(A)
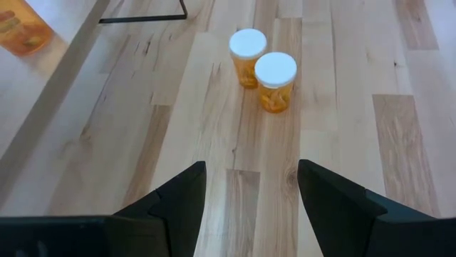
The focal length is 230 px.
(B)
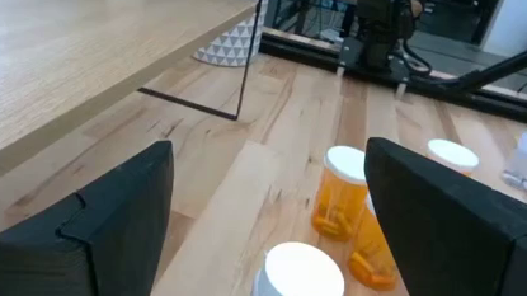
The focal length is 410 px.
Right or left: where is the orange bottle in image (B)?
right
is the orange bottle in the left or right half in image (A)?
left
